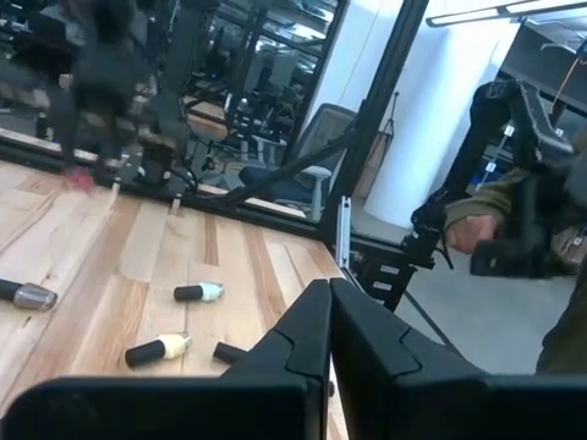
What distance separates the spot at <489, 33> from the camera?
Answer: ~3.486 meters
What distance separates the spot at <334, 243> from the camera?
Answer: ~0.811 meters
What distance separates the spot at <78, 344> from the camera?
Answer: ~0.348 meters
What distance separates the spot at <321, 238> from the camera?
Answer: ~0.819 meters
